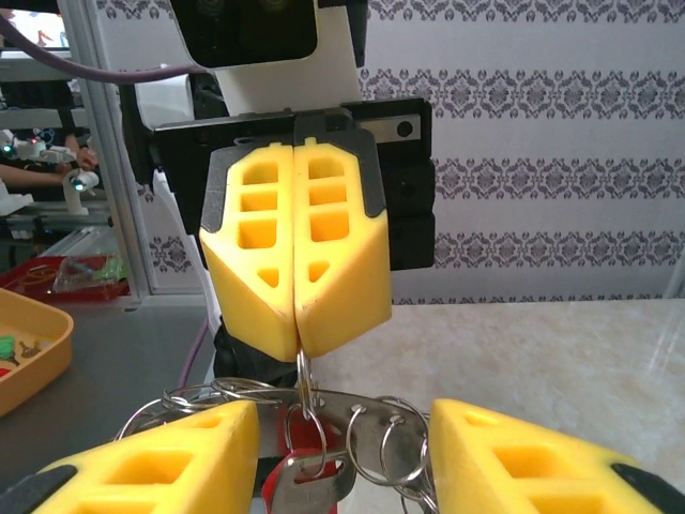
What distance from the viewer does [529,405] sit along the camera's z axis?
1.703 feet

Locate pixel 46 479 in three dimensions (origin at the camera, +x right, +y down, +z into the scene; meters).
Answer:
(-0.044, 0.032, 0.061)

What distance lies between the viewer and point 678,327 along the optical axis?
0.670 m

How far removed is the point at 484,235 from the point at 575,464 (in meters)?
0.730

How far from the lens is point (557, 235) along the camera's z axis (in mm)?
761

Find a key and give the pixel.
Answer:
[309,485]

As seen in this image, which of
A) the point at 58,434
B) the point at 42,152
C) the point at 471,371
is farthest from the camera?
the point at 42,152

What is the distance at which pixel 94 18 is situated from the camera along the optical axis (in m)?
0.580

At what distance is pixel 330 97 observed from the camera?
0.528ft

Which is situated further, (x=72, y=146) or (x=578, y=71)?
(x=72, y=146)

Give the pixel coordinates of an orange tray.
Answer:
(32, 347)

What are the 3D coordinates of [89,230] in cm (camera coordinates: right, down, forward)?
(-63.3, -7.7, 104.3)

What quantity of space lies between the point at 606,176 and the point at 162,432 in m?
0.823

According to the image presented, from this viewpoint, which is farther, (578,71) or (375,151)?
(578,71)

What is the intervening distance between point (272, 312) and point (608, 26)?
750mm

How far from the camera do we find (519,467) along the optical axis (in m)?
0.072

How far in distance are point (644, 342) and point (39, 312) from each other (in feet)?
2.935

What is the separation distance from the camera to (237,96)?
0.160m

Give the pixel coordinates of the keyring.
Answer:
[188,398]

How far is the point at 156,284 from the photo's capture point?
2.481 ft
